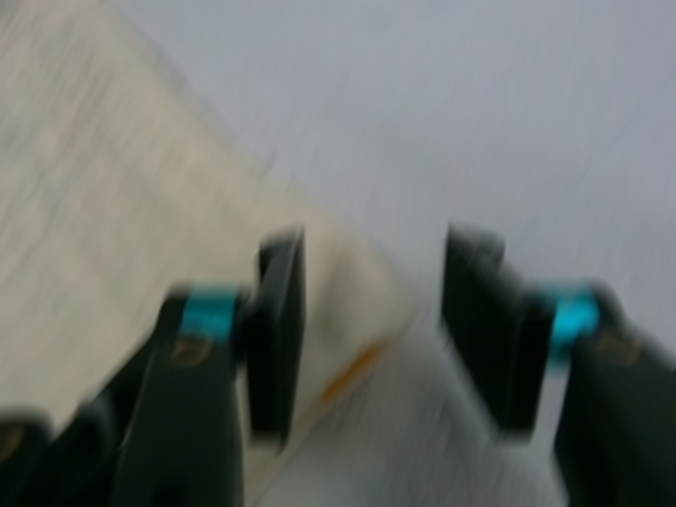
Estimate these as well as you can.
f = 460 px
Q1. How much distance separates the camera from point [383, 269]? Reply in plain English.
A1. Looking through the camera, point [383, 269] is about 12.4cm away.

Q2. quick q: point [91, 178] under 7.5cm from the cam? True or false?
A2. False

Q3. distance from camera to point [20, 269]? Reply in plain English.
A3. The camera is separated from point [20, 269] by 15.5cm.

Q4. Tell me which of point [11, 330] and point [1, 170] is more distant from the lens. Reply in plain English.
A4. Ranking point [11, 330] and point [1, 170] by depth, the farther comes out as point [1, 170].

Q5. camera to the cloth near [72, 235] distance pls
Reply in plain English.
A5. The estimated depth of the cloth near [72, 235] from the camera is 15.6cm.

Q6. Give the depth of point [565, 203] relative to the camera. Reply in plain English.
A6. Seen from the camera, point [565, 203] lies at a depth of 12.3cm.

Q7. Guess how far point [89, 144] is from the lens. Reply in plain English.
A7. Measured from the camera, point [89, 144] is 17.2cm away.

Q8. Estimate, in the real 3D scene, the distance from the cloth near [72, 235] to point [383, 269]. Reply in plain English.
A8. The cloth near [72, 235] and point [383, 269] are 10.9cm apart.

